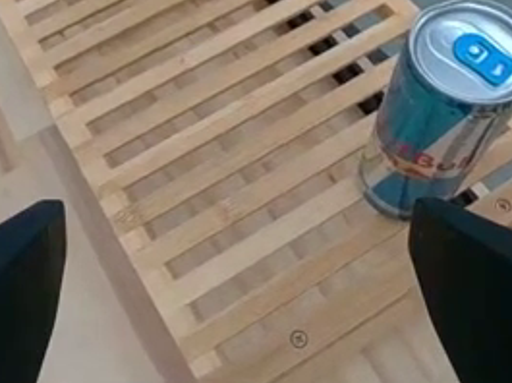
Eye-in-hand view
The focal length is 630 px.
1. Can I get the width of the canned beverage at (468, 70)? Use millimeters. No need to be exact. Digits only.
50
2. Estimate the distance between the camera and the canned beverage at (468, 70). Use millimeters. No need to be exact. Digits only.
248
